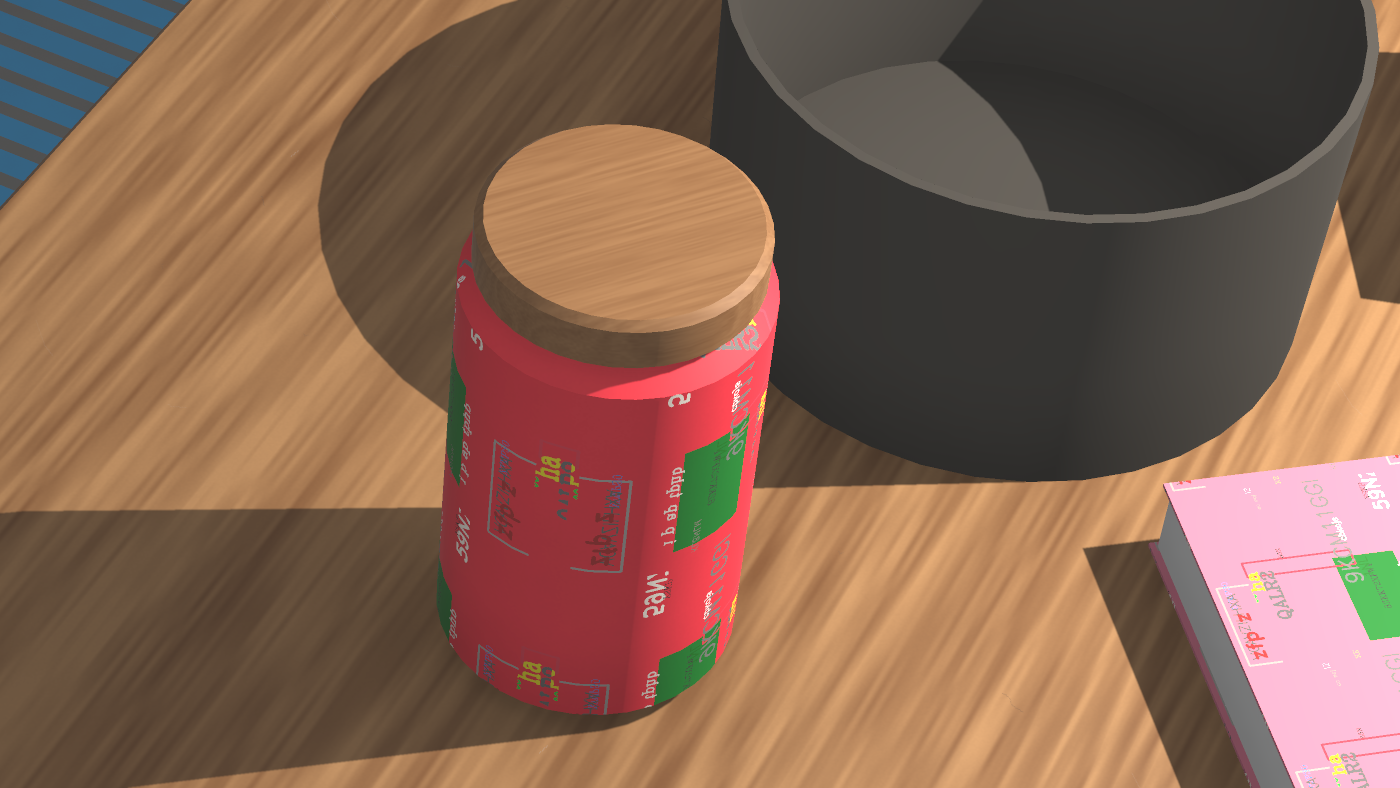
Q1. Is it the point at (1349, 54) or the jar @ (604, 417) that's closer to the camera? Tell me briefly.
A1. Looks like the jar @ (604, 417).

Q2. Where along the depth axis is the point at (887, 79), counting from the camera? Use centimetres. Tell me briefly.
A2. The point at (887, 79) sits about 116.0 cm away.

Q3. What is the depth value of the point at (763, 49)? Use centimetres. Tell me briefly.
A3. About 111.6 cm.

